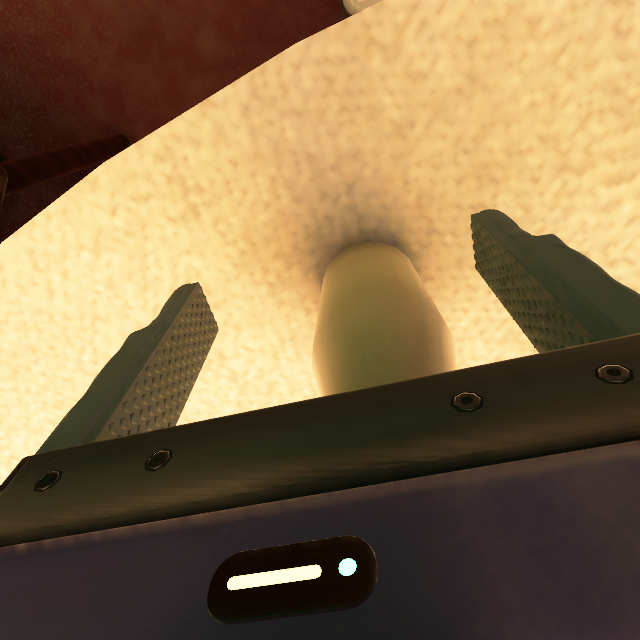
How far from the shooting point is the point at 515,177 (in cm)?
20.9

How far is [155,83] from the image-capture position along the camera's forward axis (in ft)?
2.819

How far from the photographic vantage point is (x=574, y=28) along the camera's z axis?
182 mm

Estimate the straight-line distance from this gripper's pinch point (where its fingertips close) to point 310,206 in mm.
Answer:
51

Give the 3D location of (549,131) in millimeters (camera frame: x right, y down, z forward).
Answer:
(102, -84, 200)

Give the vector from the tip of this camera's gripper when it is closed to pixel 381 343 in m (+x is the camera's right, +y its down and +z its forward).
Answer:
(0.013, 0.026, -0.041)

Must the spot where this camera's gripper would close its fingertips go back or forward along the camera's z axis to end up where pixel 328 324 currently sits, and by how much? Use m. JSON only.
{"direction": "back", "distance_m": 0.019}

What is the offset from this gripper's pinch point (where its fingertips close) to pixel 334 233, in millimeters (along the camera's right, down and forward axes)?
(1, -25, 39)

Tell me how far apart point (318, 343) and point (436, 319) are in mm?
44

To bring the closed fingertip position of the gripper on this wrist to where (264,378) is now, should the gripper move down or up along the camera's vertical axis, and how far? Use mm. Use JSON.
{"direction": "down", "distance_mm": 53}

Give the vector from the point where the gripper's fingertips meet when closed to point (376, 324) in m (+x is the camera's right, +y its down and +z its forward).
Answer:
(0.012, 0.020, -0.034)

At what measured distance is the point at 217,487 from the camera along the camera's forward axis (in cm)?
6.5

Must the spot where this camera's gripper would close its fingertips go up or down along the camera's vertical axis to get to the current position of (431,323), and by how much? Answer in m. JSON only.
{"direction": "down", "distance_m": 0.019}

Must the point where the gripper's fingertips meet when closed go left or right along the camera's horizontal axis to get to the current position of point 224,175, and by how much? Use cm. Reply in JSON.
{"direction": "left", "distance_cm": 5.1}

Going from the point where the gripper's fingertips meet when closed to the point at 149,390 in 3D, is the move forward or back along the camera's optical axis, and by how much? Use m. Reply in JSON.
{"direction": "back", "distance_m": 0.052}

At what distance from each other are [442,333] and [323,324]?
0.043m

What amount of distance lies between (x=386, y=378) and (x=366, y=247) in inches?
3.97

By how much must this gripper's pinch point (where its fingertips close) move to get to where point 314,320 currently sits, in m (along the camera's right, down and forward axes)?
(-0.009, 0.018, 0.063)

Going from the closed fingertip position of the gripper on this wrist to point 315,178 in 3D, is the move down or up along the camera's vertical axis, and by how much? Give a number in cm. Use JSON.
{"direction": "up", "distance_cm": 4.8}

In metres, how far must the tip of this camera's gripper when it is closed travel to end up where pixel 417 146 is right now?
0.074
